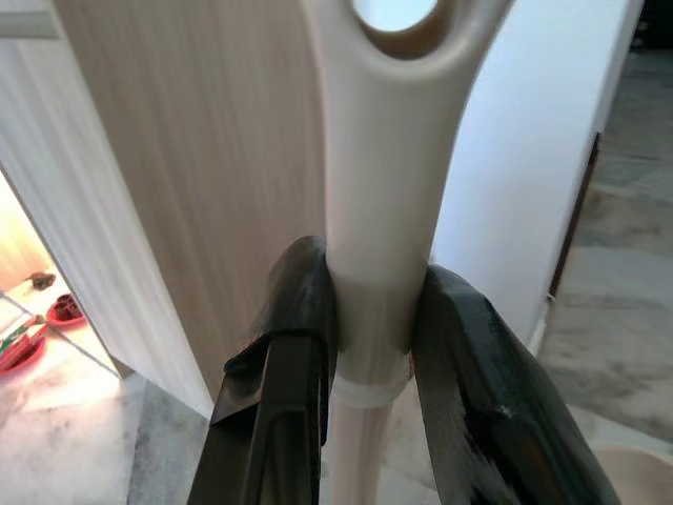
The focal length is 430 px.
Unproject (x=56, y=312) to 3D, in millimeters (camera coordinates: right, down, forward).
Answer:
(-822, 181, 1237)

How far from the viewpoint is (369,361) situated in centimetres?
9.6

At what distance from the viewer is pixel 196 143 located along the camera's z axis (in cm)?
59.5

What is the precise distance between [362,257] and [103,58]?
507 mm

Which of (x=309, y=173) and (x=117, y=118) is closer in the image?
(x=117, y=118)

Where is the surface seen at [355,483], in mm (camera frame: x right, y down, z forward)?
(5, 71, 131)

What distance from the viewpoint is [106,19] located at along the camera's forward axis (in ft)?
1.491

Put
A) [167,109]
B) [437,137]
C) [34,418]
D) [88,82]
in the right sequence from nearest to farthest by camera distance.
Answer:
1. [437,137]
2. [88,82]
3. [167,109]
4. [34,418]

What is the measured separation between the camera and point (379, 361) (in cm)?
9.6

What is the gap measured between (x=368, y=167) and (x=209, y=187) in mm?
608

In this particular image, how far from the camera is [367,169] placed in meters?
0.067

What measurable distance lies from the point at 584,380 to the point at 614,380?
0.066 meters

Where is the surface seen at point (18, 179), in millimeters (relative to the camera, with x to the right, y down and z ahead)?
(-549, -120, 730)

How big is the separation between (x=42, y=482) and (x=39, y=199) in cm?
58.3

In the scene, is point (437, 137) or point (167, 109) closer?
point (437, 137)

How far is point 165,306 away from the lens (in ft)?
2.162

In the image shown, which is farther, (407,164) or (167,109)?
(167,109)

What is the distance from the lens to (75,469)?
88.5cm

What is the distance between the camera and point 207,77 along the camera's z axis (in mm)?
584

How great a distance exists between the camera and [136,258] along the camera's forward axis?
0.623 metres

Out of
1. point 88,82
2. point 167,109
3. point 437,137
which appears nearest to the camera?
point 437,137

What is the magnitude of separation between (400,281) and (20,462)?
1163 millimetres

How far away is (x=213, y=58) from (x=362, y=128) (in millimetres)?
602
